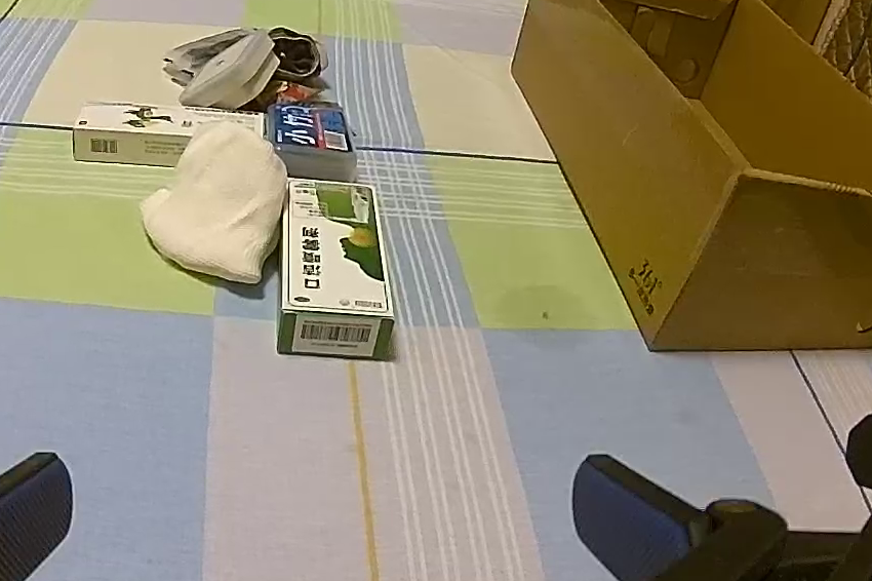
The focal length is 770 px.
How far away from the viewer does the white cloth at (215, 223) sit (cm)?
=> The white cloth at (215, 223) appears at a camera distance of 41.4 centimetres.
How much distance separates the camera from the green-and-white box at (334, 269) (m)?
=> The range from the camera to the green-and-white box at (334, 269) is 0.395 metres.
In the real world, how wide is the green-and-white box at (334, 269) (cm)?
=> The physical width of the green-and-white box at (334, 269) comes out to 5.5 centimetres.
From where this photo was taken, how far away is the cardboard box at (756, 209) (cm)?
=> The cardboard box at (756, 209) is at a depth of 35.2 centimetres.
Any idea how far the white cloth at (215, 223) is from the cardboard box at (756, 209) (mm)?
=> Measured in 3D, the distance from the white cloth at (215, 223) to the cardboard box at (756, 209) is 290 millimetres.
